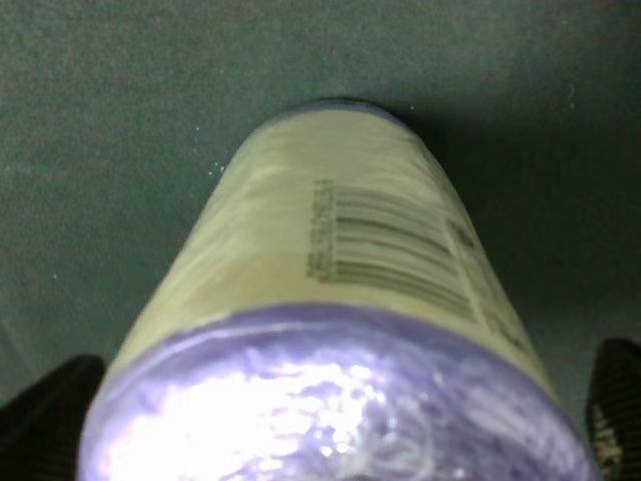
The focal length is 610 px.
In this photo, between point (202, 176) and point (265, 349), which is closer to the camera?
point (265, 349)

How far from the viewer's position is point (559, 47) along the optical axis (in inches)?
6.06

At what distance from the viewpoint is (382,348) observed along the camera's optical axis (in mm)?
64

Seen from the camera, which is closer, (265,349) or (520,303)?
(265,349)

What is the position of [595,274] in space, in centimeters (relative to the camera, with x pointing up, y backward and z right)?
(-0.9, -18.2, 8.0)

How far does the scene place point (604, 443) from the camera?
0.390ft

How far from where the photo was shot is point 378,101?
16.0cm

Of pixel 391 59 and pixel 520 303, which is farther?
pixel 520 303

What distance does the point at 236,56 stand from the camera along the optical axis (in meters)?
0.155

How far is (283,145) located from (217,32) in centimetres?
4.4

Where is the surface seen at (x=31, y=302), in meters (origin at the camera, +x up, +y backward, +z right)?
(-0.018, -0.186, -0.089)

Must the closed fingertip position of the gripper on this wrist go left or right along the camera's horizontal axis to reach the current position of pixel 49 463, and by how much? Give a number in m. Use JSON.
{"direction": "left", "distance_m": 0.048}

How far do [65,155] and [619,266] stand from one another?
0.161 meters

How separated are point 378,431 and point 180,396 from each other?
21 mm

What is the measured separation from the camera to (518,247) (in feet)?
0.586

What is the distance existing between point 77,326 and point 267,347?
14.5 centimetres

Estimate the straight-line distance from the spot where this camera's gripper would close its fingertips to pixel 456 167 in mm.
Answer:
75

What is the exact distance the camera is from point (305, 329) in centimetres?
6.5

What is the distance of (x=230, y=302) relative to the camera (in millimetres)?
70

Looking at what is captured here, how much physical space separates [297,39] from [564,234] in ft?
0.306

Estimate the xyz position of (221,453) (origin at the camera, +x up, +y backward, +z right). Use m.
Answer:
(-0.022, -0.065, -0.011)

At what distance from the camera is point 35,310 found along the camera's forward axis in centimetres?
18.7

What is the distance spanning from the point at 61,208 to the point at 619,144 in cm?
15.5

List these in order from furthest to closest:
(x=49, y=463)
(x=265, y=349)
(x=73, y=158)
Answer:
(x=73, y=158) → (x=49, y=463) → (x=265, y=349)

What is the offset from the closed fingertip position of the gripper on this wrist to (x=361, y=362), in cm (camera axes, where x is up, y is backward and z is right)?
(1.8, 6.0, 0.0)

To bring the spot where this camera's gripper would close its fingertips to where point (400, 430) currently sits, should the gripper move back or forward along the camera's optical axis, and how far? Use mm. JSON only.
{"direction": "back", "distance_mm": 59}

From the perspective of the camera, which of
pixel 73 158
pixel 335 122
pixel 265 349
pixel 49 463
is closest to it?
pixel 265 349
